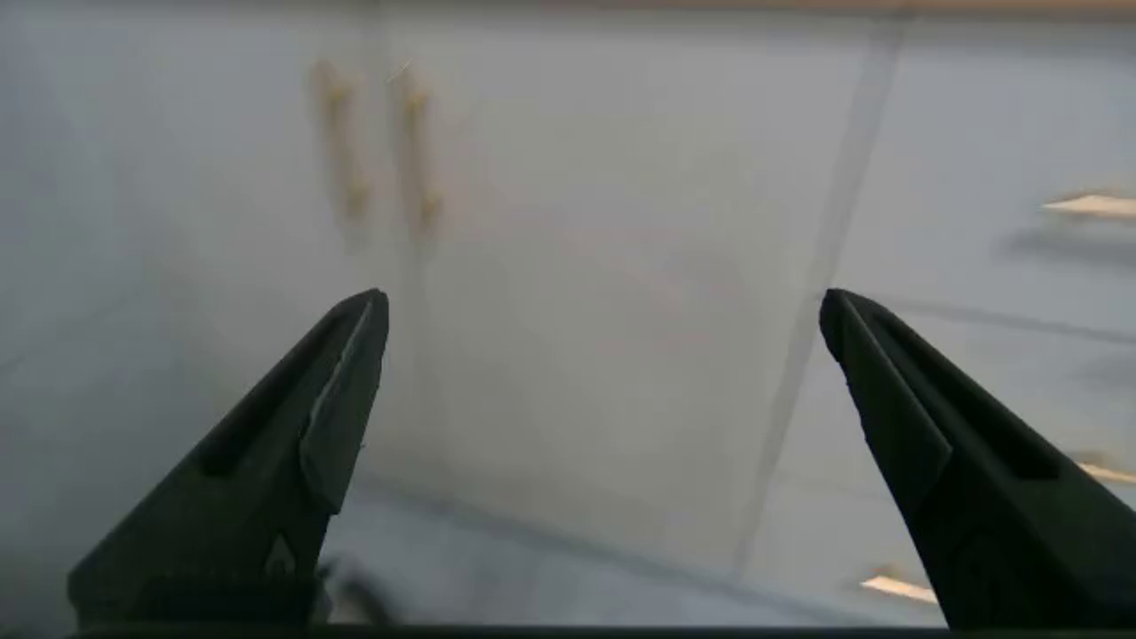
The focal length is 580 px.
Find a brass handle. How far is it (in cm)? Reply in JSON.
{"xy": [338, 91], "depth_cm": 59.8}
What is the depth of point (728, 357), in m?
0.615
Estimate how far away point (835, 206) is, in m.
0.487
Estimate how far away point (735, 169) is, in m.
0.501
